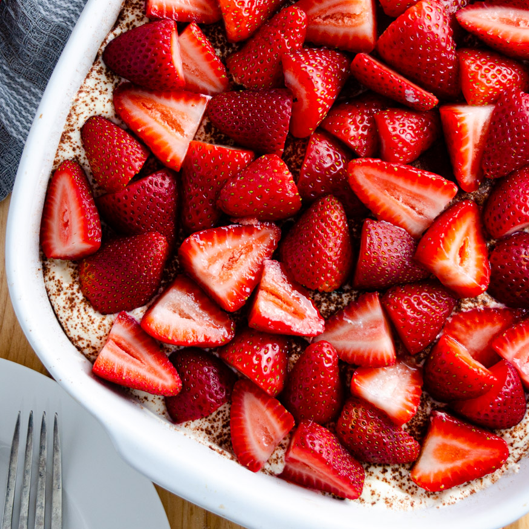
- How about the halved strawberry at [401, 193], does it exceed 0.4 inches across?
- Yes.
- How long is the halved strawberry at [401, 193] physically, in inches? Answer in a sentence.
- I make the halved strawberry at [401, 193] about 1.5 inches.
